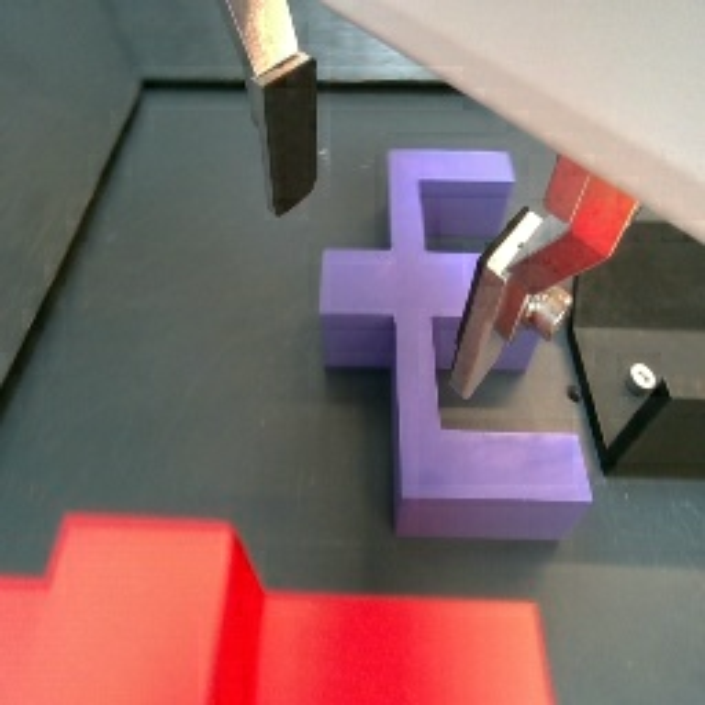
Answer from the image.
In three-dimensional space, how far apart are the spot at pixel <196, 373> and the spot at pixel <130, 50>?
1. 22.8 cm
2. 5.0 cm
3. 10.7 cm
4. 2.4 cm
1. 22.8 cm

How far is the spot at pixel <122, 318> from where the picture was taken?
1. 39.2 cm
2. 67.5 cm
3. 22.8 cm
3. 22.8 cm

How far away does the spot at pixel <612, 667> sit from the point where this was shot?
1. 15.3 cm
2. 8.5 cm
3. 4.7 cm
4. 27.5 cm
1. 15.3 cm

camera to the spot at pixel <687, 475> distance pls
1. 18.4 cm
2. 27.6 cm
1. 18.4 cm

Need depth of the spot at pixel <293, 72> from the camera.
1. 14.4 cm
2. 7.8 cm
1. 14.4 cm

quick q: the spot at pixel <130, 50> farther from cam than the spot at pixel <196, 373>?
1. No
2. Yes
2. Yes

